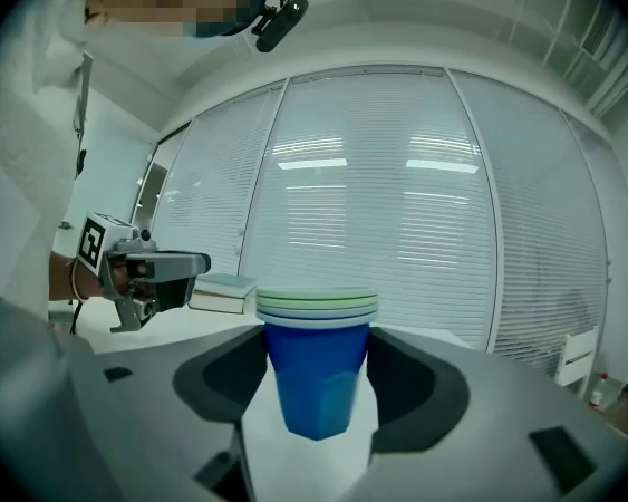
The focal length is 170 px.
<question>What's the z-distance of the point at (262, 99) from the camera? A rough figure will do. Spell it out.</question>
<answer>Nine hundred forty-two millimetres</answer>
<question>what's the real distance the point at (402, 231) to the point at (467, 187)
A rough figure will do. Spell it out.</question>
<answer>Three hundred fifty-four millimetres</answer>
<question>Give the depth of the point at (402, 231) relative to the camera. A rough figure will do. Spell it out.</question>
<answer>Five hundred eighty-four millimetres</answer>
<question>How distant is the point at (460, 249) from the point at (443, 328)? A rough figure will do. Spell it out.</question>
<answer>Two hundred ninety-seven millimetres</answer>
<question>From the camera's point of view, which is nearer: the point at (298, 129) or the point at (467, 187)?</question>
<answer>The point at (467, 187)</answer>
<question>what is distance of the point at (460, 249) to the camera
A rough figure will do. Spell it out.</question>
<answer>Five hundred seven millimetres</answer>
<question>I'm wondering how far the point at (359, 233) is from the point at (262, 99). A rough figure will do. Spell it out.</question>
<answer>One thousand two hundred ten millimetres</answer>
